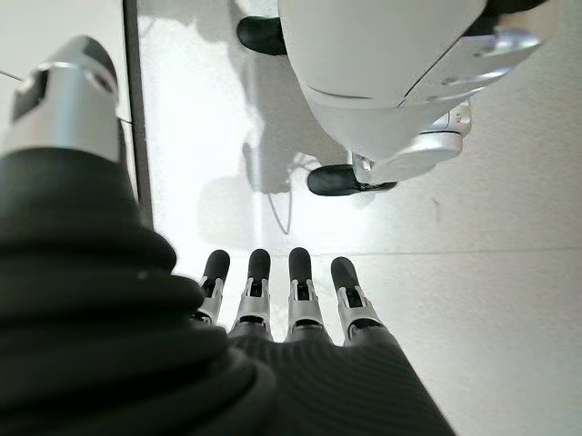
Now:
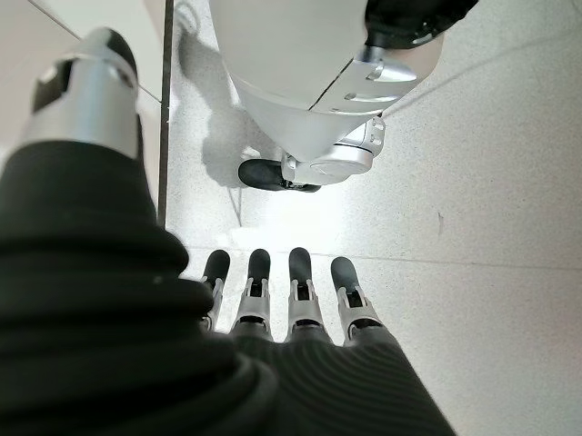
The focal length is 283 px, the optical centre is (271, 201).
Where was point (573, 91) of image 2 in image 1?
[578, 46]
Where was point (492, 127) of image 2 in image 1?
[485, 99]
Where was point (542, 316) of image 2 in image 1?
[573, 303]
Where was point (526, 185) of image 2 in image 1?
[535, 158]
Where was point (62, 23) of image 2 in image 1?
out of view
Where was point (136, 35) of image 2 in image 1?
hidden
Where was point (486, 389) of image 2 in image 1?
[514, 389]
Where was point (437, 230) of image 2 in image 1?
[435, 218]
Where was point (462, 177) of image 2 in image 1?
[456, 158]
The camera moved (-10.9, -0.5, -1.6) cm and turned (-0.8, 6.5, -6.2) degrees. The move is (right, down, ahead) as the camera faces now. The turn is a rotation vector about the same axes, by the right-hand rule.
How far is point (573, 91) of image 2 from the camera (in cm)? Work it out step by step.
Same point in image 1: (578, 46)
Lens distortion: too large to triangulate
Estimated depth ≈ 66.6 cm
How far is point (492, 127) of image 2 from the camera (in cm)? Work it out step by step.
Same point in image 1: (485, 99)
Lens distortion: too large to triangulate
Estimated depth ≈ 65.1 cm
